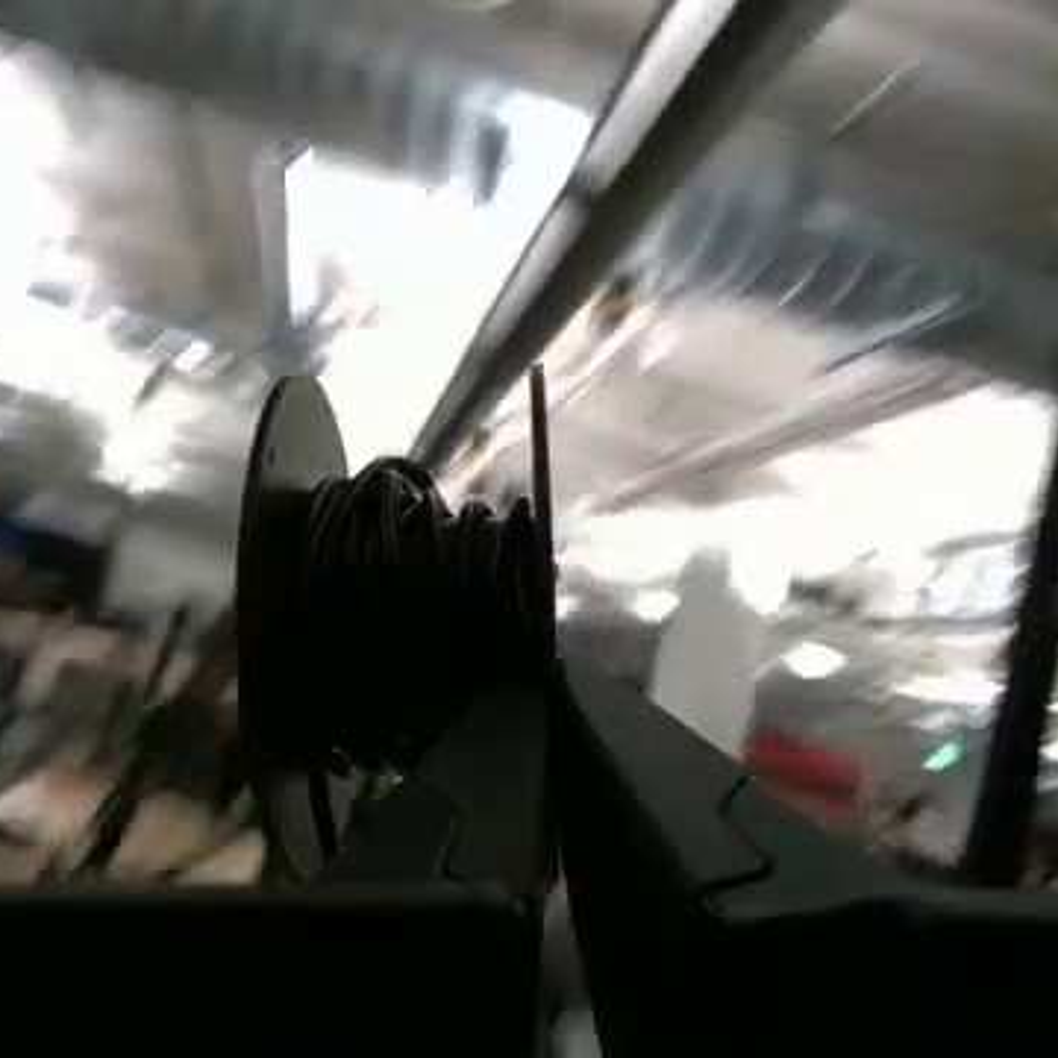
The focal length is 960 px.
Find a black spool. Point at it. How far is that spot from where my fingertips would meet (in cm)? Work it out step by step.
Where the fingertips would meet: at (544, 703), depth ≈ 11.0 cm
Black spool: at (395, 589), depth ≈ 11.5 cm
Forward = object depth − fingertip depth = 11.5 − 11.0 = 0.5 cm
Right of the fingertips ≈ -1.7 cm
Down from the fingertips ≈ -1.3 cm
Total distance = √(forward² + right² + down²) = √(0.5² + (-1.7)² + (-1.3)²) = 2.2 cm
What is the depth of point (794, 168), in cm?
249.9
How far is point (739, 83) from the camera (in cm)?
140.5
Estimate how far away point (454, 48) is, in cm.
239.3
